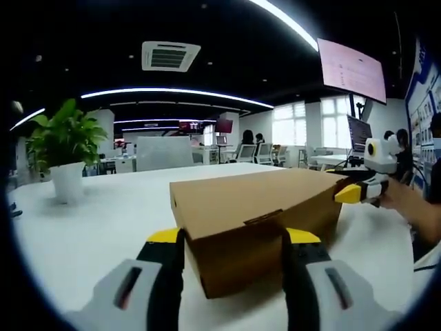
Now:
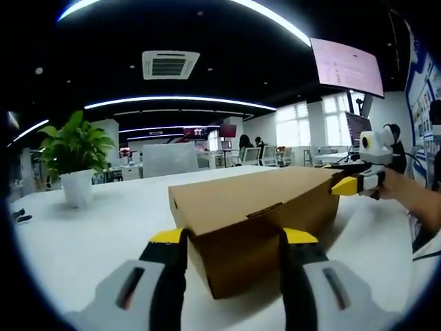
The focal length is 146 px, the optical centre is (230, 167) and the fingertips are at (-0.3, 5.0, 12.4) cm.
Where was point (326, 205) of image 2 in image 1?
[328, 211]
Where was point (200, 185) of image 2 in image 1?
[200, 183]
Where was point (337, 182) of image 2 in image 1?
[341, 189]
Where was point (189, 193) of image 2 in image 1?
[187, 191]
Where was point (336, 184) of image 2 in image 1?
[340, 191]
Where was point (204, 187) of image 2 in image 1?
[203, 185]
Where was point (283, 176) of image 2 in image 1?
[285, 179]
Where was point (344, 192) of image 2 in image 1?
[347, 199]
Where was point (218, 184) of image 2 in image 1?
[217, 183]
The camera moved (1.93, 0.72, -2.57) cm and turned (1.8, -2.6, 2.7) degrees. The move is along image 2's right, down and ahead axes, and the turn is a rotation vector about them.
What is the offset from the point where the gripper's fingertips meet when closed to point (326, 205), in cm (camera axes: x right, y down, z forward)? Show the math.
Same point in image 1: (328, 211)
Lens distortion: too large to triangulate
Depth ≈ 18.4 cm
Right of the camera ≈ 14.9 cm
Down from the camera ≈ 5.9 cm
Offset = (right, down, depth) - fingertips = (14.9, 5.9, 18.4) - (-0.3, 5.0, 12.4) = (15.2, 0.9, 6.0) cm
Between the fingers? no
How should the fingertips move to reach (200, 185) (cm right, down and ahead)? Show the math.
Same point in image 1: (200, 183)
Lens distortion: small
Corrected for the turn = (200, 183) rotated by (-1.8, 2.6, -2.7) degrees = (208, 189)
Shift in x = 208 - 200 = 8 px, too small to triangulate
Depth ≈ 19.9 cm
Right of the camera ≈ -4.2 cm
Down from the camera ≈ 2.6 cm
Offset = (right, down, depth) - fingertips = (-4.2, 2.6, 19.9) - (-0.3, 5.0, 12.4) = (-3.9, -2.4, 7.5) cm
Between the fingers? no
